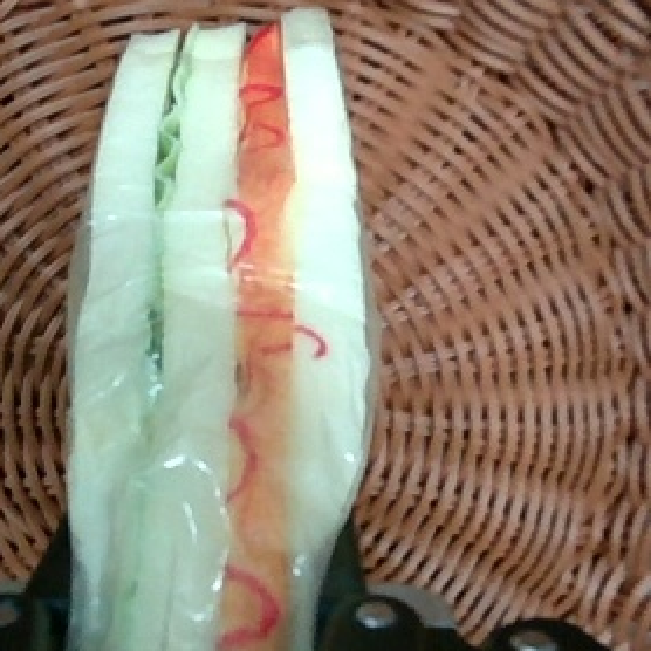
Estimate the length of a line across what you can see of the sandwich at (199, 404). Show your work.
Physical span ≈ 4.8 cm
Edge pixels: (71, 402), (373, 409)
Apparent span = √((373 - 71)² + (409 - 402)²) = 302 px
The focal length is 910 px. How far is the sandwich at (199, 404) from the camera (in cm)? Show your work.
Depth = focal length × physical span / apparent span = 910 × 4.8 / 302 = 14.5 cm
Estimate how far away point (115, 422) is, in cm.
14.0
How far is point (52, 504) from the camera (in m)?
0.24
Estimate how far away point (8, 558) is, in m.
0.23
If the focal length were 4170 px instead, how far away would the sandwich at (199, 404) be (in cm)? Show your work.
Depth = focal length × physical span / apparent span = 4170 × 4.8 / 302 = 66.3 cm
